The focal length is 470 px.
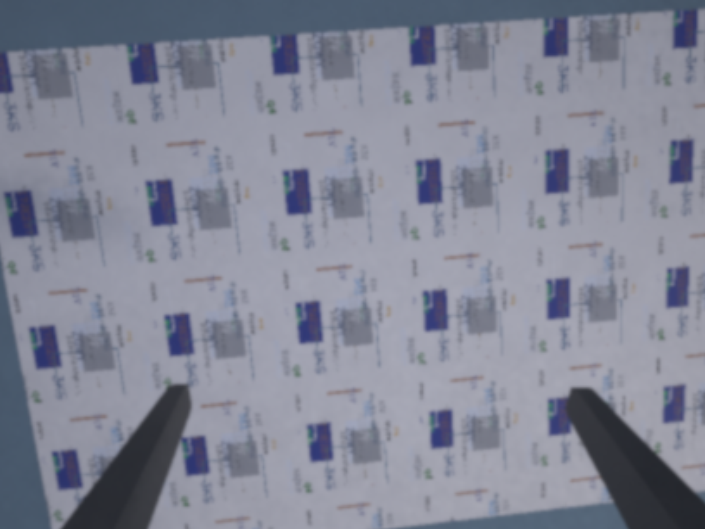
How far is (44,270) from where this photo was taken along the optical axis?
0.18m

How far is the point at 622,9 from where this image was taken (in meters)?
0.20

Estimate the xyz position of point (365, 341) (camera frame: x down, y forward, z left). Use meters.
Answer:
(0.033, 0.198, -0.005)

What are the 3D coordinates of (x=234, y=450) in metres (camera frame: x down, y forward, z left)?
(0.080, 0.197, 0.051)

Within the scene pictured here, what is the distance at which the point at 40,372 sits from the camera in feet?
0.61

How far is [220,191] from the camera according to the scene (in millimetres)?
185

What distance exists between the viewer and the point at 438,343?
0.662ft

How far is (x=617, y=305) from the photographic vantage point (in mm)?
209

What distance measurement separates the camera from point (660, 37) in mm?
198

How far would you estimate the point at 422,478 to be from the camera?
208mm

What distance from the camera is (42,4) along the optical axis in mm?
172
